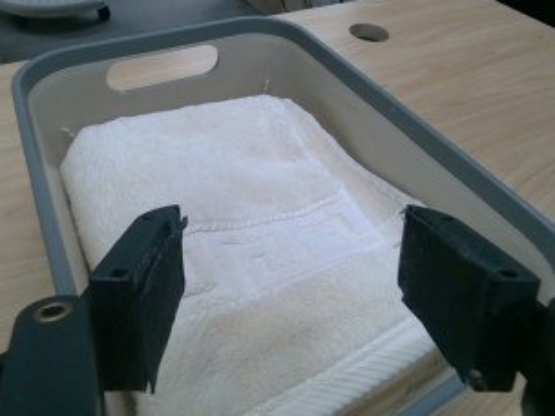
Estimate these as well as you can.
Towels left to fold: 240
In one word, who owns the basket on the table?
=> Unknown
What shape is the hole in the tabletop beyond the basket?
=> The hole in the tabletop is round.
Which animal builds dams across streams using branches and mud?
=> Beavers build dams across streams using branches and mud.
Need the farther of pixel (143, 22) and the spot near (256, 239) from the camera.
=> pixel (143, 22)
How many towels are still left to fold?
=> There are 240 towels left to fold.
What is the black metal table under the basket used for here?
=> The table is light wood-look, not black metal.
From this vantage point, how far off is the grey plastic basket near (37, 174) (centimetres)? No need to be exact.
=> 17
